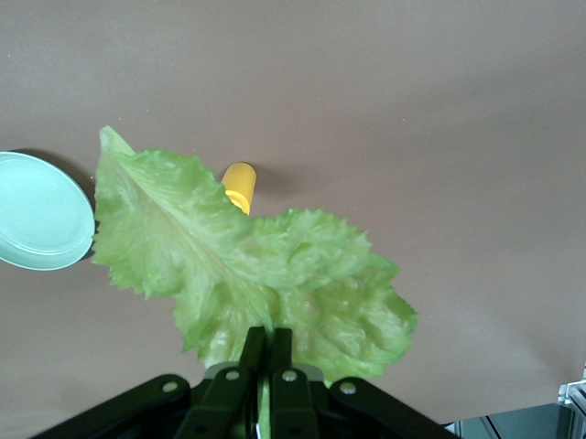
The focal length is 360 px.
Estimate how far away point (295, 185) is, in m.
0.561
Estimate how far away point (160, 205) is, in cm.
14.8
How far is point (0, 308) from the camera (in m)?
0.642
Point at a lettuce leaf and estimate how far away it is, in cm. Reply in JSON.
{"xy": [298, 270], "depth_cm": 15.1}
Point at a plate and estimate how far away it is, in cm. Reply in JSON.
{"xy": [48, 226], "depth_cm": 56.9}
